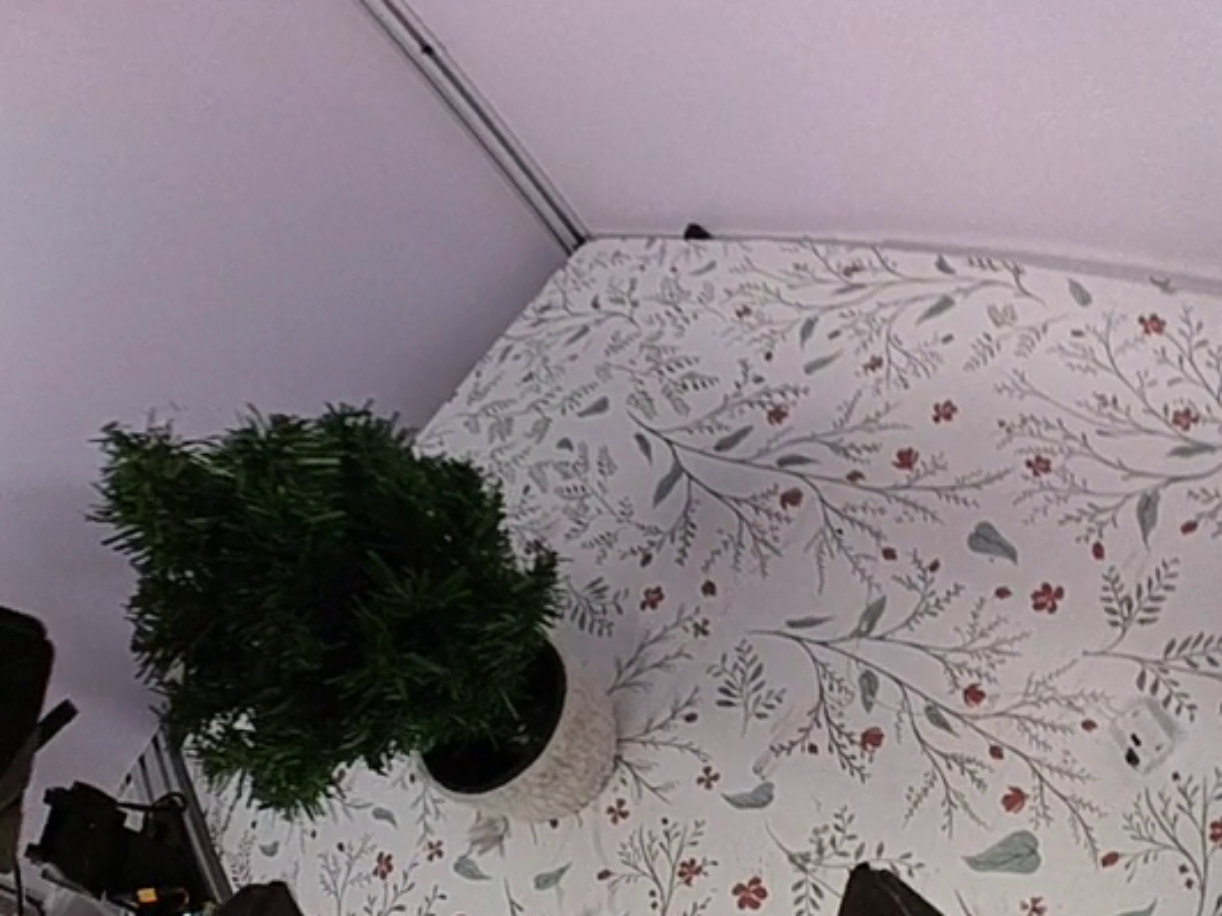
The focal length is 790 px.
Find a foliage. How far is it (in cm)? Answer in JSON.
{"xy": [334, 608], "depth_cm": 28.2}
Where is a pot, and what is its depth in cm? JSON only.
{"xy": [548, 776], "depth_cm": 38.3}
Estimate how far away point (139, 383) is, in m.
0.679
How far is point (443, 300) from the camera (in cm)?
83.2
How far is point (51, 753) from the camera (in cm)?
71.9
